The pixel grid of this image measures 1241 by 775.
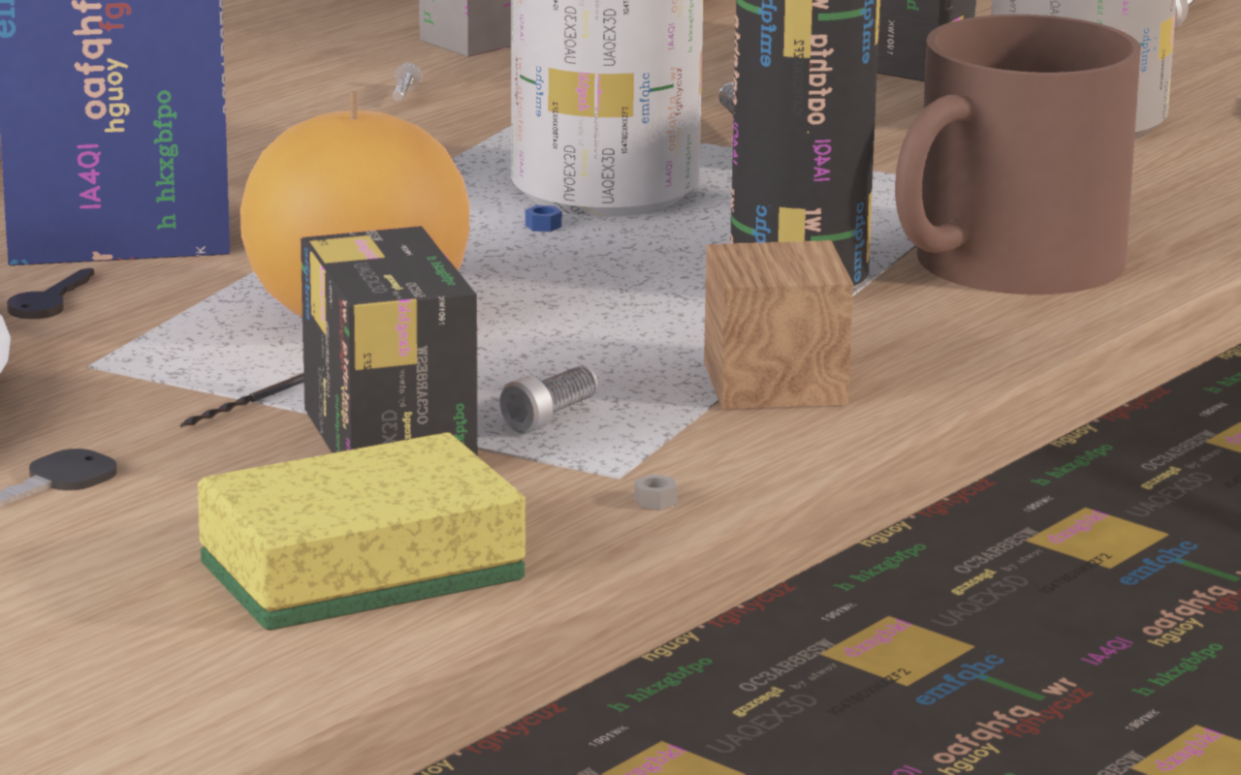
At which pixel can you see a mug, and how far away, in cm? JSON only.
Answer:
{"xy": [1022, 154], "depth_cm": 133.3}

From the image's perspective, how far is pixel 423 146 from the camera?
128.6 cm

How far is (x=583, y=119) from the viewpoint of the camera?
55.44 inches

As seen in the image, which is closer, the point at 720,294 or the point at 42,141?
the point at 720,294

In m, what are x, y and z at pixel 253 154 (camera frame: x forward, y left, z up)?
(1.500, 0.154, 0.098)

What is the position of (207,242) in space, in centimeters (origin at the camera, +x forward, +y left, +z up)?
(138.0, 16.0, 5.6)

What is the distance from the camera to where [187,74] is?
135.4cm

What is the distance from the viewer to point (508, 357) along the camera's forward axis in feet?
4.21

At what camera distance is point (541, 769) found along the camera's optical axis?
2.39 meters

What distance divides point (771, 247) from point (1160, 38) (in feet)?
1.06

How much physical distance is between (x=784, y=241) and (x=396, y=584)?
29.3 centimetres

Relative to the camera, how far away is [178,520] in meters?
1.15

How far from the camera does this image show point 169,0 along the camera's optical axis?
52.84 inches

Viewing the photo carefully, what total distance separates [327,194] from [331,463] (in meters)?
0.17

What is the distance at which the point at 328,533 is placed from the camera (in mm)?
1074

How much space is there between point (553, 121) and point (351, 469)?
1.081 ft

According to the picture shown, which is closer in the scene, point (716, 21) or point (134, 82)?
point (134, 82)

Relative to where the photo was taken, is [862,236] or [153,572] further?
[862,236]
